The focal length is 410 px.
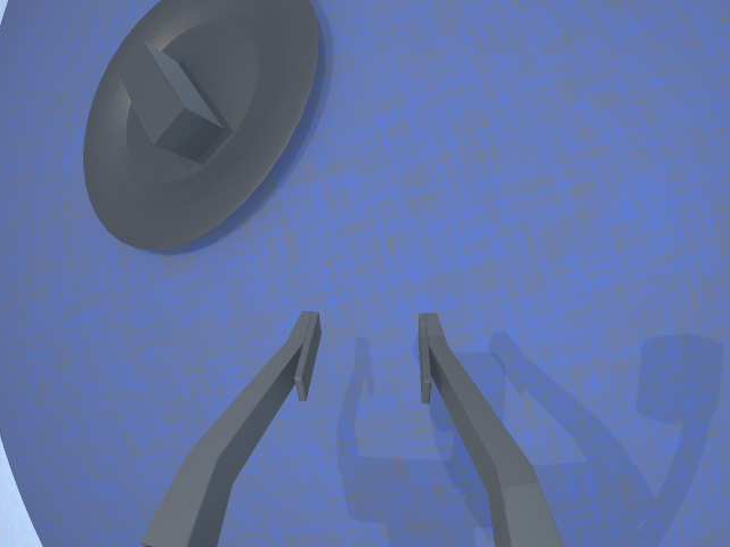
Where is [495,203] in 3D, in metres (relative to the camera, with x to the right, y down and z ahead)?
(0.069, -0.037, 0.207)

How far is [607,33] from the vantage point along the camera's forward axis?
0.186 metres

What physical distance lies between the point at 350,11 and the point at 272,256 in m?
0.172

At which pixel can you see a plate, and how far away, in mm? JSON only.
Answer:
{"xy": [238, 87], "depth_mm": 255}

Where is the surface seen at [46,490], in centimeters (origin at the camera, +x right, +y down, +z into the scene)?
(-39.7, 26.1, 34.6)

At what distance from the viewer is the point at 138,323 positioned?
0.924 ft

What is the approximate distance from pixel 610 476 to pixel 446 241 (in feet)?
0.545

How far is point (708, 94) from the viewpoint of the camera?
166mm

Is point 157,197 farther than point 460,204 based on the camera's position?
Yes

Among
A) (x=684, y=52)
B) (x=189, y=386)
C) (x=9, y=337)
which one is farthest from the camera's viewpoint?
(x=9, y=337)

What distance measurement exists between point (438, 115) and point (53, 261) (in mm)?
377

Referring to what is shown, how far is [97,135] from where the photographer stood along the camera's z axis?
0.292 m

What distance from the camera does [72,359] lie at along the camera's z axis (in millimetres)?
313

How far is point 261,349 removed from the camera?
24.7cm

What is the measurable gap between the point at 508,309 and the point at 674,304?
9.6 centimetres

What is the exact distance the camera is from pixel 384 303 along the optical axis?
8.81 inches

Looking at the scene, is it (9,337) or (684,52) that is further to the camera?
(9,337)

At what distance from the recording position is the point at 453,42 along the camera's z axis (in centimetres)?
21.5
